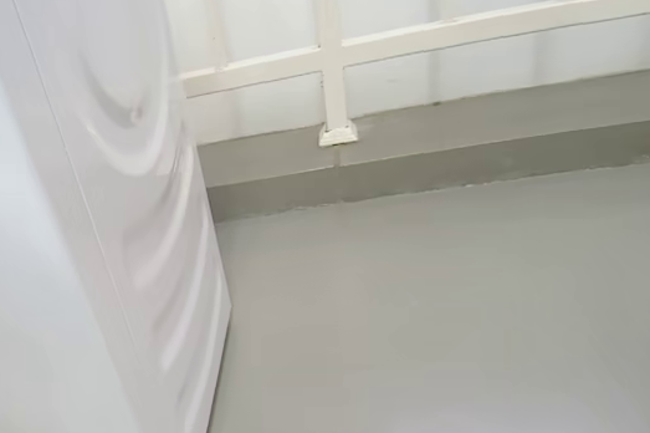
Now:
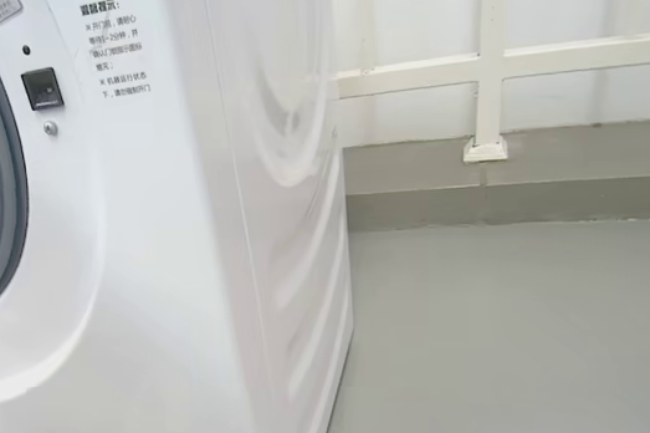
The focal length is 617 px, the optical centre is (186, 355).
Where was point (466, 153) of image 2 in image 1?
[321, 138]
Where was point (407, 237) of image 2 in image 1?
[279, 219]
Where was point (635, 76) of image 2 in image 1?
[464, 56]
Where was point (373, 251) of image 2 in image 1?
[244, 237]
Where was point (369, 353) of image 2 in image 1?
[249, 329]
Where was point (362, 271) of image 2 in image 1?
[234, 256]
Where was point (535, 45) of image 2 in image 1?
[372, 34]
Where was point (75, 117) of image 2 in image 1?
out of view
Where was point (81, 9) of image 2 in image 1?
out of view
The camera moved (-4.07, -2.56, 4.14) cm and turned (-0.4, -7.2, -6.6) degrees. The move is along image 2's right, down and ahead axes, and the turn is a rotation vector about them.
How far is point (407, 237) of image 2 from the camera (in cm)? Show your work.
Same point in image 1: (279, 219)
Lens distortion: small
Corrected for the turn = (279, 219) rotated by (0.4, 7.2, 6.6) degrees = (376, 227)
Shift in x = 376 - 407 = -31 px
Pixels from centre = 376 - 186 = 190 px
Depth = (focal length * move right - pixels from centre * move ahead) / shift = (617 * (-4.07) - 190 * 4.14) / (-31) = (-2511.19 - 786.6) / (-31) = -3297.79 / (-31) = 106.4 cm
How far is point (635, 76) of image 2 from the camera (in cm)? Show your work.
Same point in image 1: (464, 56)
Lens distortion: too large to triangulate
Estimated depth: about 106.2 cm
